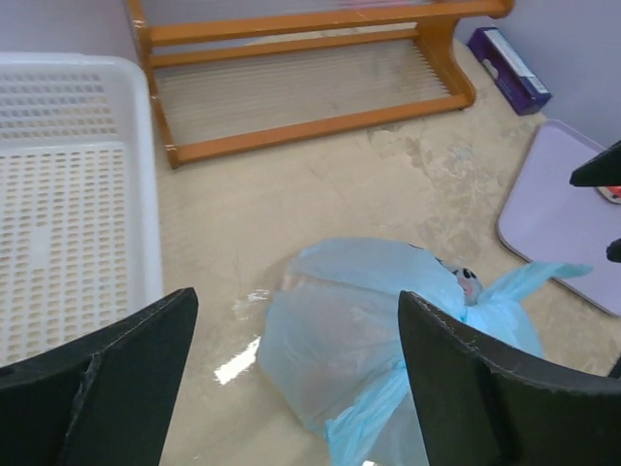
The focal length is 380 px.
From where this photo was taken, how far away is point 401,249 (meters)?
0.350 m

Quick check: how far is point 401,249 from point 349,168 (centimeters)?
22.3 cm

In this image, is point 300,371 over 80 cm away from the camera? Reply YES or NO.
NO

